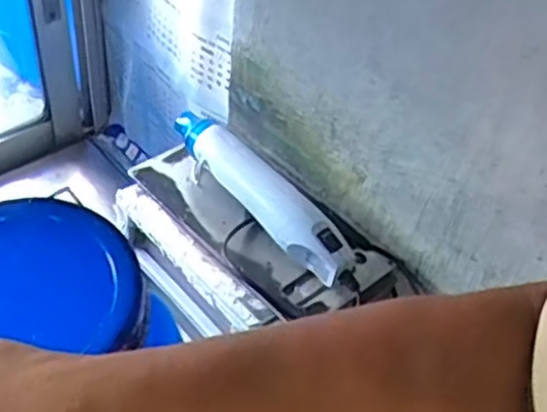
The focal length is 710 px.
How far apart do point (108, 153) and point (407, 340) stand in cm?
79.5

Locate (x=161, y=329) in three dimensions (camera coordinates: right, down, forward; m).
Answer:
(-0.063, 0.069, 0.402)

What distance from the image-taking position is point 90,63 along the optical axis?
992mm

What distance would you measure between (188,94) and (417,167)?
35.5 cm

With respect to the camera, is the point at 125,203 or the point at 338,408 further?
the point at 125,203

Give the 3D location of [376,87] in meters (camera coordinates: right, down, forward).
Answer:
(0.080, -0.092, 0.555)

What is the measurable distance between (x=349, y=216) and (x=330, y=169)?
47 millimetres

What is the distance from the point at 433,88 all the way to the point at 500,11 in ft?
0.29

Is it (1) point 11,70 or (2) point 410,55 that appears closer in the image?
(2) point 410,55

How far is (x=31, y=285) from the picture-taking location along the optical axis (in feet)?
1.18

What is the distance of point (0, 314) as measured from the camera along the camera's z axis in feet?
1.15

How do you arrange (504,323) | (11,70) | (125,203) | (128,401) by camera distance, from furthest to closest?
(11,70) > (125,203) > (504,323) > (128,401)

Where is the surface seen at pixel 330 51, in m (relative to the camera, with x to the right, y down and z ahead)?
(0.046, -0.124, 0.573)

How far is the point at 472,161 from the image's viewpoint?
20.21 inches

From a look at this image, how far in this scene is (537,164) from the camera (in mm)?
475

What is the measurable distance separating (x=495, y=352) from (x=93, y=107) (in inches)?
32.77

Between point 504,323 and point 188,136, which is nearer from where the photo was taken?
point 504,323

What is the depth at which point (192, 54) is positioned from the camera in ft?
2.56

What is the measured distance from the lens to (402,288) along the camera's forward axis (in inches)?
25.00

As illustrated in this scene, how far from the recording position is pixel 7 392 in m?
0.29

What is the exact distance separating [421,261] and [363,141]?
0.372 ft

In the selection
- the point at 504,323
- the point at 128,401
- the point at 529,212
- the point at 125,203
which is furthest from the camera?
the point at 125,203

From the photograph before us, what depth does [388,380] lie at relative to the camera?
307mm
